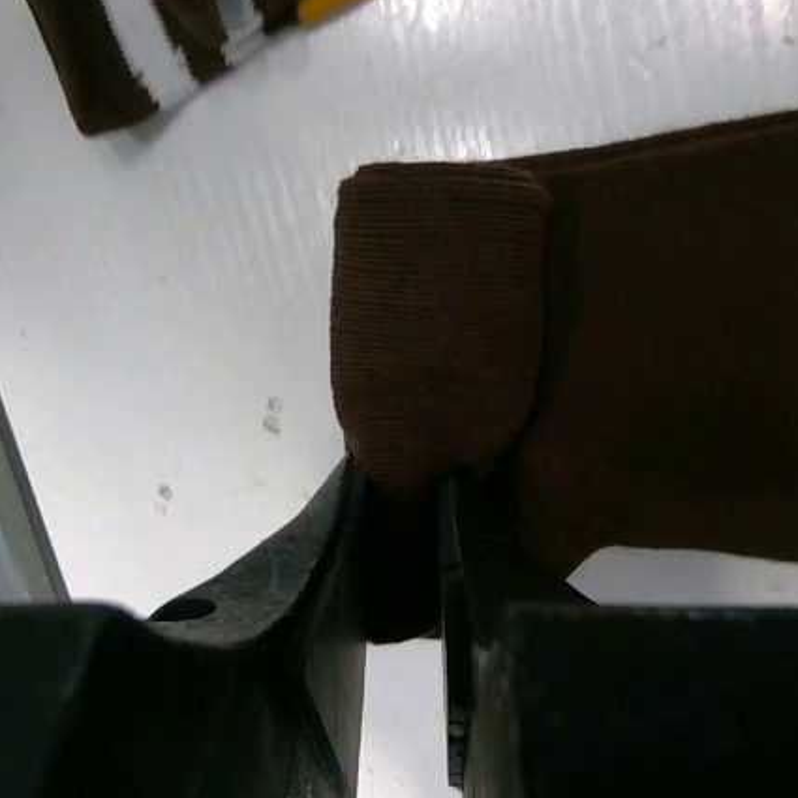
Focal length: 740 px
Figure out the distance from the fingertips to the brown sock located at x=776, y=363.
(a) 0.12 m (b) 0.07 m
(b) 0.07 m
